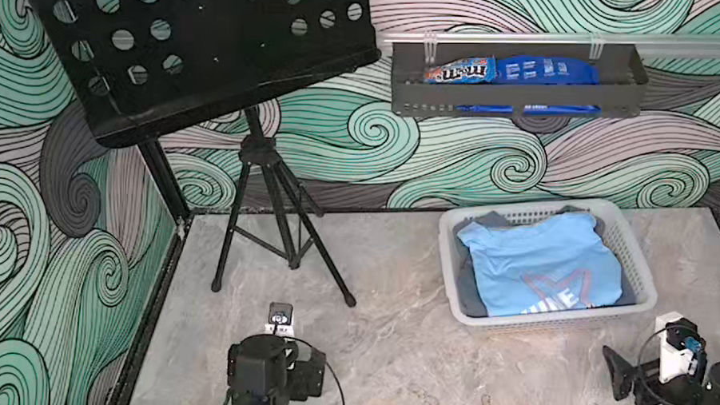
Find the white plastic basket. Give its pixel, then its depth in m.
(639, 292), 1.008 m
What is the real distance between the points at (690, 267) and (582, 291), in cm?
29.4
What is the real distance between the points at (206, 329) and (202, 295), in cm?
7.7
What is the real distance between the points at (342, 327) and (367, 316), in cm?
5.1
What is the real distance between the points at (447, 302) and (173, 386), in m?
0.481
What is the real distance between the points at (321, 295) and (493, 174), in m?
0.433
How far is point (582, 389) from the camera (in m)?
0.972
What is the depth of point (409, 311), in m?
1.077
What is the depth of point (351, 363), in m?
1.003
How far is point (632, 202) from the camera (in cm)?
127.0
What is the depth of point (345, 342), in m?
1.033
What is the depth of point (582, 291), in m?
1.003
